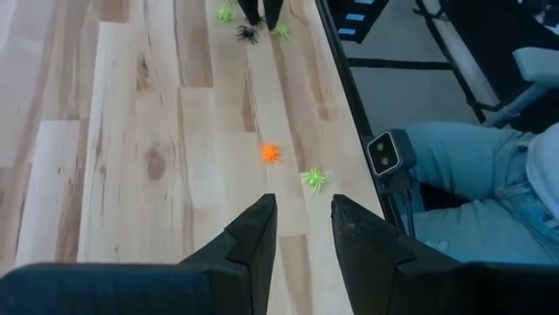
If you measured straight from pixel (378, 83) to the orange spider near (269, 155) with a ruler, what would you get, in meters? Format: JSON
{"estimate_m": 1.509}
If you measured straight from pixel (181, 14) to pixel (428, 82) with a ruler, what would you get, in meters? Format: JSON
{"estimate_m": 1.772}
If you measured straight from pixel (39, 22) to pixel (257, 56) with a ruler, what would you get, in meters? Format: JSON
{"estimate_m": 0.258}
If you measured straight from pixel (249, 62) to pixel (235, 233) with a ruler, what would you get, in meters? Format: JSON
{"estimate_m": 0.347}
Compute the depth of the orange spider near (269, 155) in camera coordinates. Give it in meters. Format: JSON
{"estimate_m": 0.333}
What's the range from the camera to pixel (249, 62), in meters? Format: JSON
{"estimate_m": 0.383}
